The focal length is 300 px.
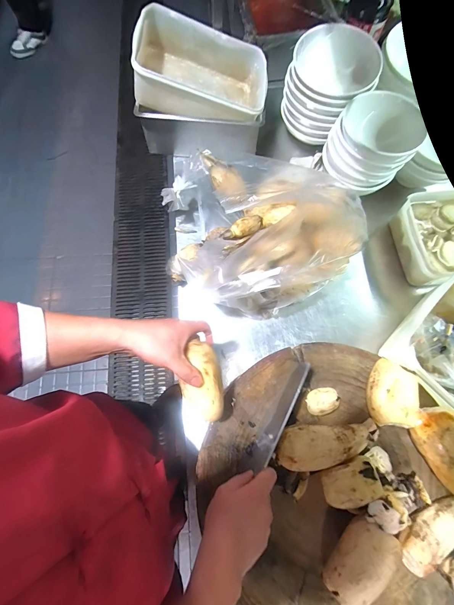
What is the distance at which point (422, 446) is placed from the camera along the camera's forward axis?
48.5 cm

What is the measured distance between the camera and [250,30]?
77.7 centimetres

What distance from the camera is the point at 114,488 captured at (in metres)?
0.305

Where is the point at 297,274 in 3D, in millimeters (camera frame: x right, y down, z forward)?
(121, -49, 508)

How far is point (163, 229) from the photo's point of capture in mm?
1598

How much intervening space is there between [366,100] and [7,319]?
0.769 m

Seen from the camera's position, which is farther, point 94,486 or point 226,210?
point 226,210

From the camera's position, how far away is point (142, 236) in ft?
5.211

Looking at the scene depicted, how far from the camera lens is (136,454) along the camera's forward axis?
1.232 ft

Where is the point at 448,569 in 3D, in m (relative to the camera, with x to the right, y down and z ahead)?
(0.325, 0.393, 0.435)

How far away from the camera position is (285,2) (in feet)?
3.007

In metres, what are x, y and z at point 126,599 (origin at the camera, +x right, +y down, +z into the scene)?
(-0.084, 0.248, 0.247)

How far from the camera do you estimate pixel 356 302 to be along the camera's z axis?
0.679 metres

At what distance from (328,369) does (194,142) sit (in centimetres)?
61.6

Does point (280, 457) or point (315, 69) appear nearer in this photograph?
point (280, 457)

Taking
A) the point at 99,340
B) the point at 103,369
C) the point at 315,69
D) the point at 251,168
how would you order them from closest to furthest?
the point at 99,340, the point at 251,168, the point at 315,69, the point at 103,369

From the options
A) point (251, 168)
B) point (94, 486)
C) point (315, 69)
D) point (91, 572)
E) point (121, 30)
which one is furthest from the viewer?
point (121, 30)

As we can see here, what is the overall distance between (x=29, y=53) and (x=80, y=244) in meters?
1.314

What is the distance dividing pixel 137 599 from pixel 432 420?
483mm

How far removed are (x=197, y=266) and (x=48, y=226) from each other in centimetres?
146.0

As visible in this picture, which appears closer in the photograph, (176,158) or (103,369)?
(176,158)

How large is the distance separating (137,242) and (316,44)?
1.154m

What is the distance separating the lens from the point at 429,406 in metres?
0.529
